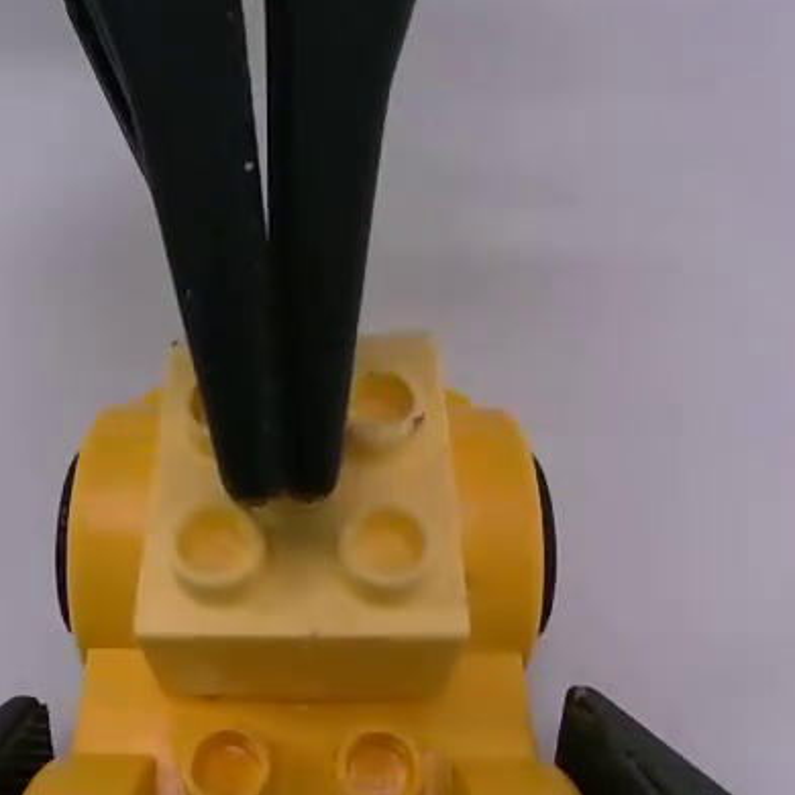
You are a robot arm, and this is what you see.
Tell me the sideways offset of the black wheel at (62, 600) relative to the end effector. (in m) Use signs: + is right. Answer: -0.029
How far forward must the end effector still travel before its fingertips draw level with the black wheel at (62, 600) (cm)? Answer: 0.9
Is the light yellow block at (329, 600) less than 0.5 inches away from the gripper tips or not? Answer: No
